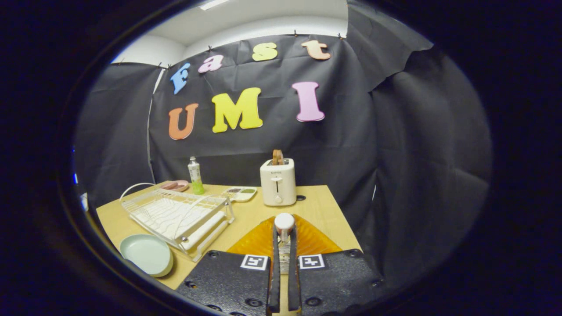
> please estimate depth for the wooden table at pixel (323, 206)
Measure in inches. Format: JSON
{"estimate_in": 18}
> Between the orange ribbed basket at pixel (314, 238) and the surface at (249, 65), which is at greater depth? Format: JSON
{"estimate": "surface at (249, 65)"}
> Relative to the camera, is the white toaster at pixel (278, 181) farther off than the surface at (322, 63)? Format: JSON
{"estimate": false}
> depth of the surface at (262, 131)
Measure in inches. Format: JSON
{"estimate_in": 30}
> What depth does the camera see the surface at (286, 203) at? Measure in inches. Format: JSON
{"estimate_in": 18}
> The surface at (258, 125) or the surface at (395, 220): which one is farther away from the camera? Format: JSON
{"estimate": "surface at (258, 125)"}
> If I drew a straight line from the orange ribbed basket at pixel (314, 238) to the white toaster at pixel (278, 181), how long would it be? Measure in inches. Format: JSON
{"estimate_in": 14}
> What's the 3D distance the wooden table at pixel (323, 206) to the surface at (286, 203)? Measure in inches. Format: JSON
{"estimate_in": 5}
